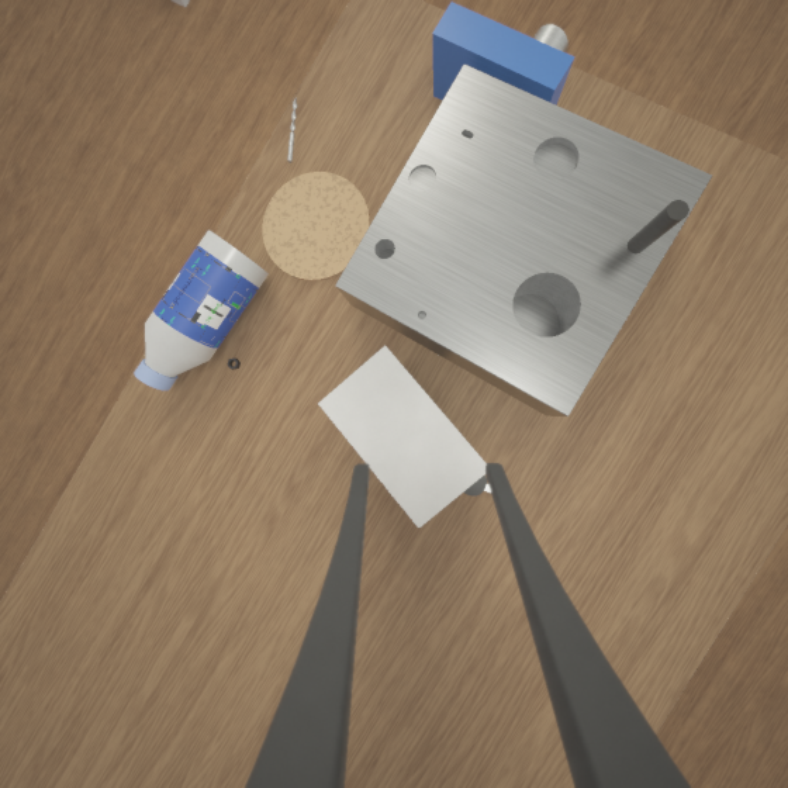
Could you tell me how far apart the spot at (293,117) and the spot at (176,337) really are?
~23.6 centimetres

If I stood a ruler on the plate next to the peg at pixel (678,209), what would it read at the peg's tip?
~4.6 centimetres

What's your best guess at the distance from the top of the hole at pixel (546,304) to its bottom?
~4.9 centimetres

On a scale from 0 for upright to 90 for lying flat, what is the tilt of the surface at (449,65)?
~0 deg

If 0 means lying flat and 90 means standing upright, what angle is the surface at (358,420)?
~0 deg

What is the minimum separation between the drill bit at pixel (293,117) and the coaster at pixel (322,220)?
~1.7 centimetres

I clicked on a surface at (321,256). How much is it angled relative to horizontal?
~0 deg

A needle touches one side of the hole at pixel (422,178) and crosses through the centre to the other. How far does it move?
~2.1 centimetres

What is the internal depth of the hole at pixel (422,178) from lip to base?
~0.3 centimetres

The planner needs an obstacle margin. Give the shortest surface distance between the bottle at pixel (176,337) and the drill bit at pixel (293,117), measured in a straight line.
~9.9 centimetres

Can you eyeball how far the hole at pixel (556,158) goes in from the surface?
~0.6 centimetres

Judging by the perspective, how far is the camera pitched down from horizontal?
~83 deg

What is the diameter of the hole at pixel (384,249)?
~1.6 centimetres

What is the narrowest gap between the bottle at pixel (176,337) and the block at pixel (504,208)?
~7.4 centimetres

